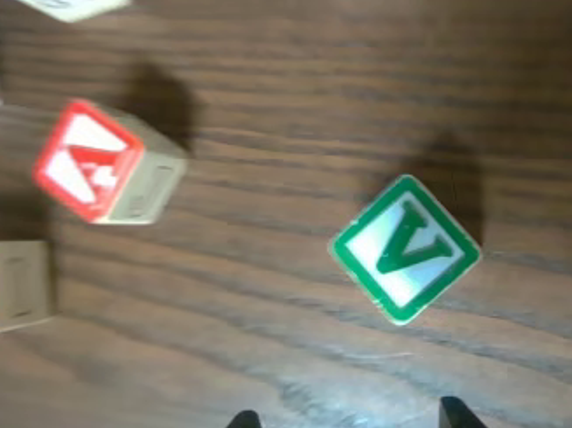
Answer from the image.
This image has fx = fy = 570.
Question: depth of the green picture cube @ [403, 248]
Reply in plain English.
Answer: The camera is separated from the green picture cube @ [403, 248] by 14.9 cm.

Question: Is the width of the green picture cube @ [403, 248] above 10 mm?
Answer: Yep.

